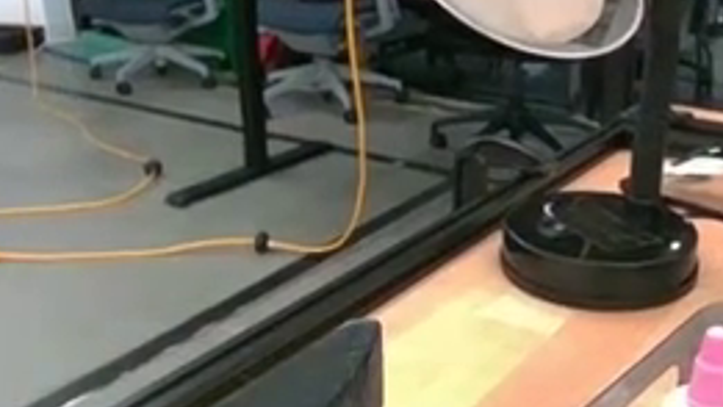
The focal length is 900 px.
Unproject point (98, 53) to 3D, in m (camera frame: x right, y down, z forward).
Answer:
(-1.190, -0.690, 4.340)

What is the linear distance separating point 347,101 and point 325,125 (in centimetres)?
13.1

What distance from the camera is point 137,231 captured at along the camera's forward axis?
2.796m

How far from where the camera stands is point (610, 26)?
15.78 inches

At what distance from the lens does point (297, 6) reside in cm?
343.6

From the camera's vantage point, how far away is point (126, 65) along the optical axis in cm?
417.1

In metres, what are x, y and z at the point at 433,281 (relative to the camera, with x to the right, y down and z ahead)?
(0.047, 0.049, 0.565)

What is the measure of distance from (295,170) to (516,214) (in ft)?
8.879

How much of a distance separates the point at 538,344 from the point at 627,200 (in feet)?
0.495

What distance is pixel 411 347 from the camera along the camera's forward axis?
0.494 meters

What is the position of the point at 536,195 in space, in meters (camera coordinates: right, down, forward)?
(0.131, -0.006, 0.657)

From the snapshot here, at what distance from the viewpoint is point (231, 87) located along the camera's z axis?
13.755 ft

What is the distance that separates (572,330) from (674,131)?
0.374 meters

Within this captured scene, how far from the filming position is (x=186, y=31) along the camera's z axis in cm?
396.6

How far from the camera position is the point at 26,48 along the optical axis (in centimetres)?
477.4

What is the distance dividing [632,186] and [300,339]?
0.246 metres

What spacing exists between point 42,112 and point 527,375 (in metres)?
3.835

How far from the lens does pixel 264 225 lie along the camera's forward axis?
9.149 ft
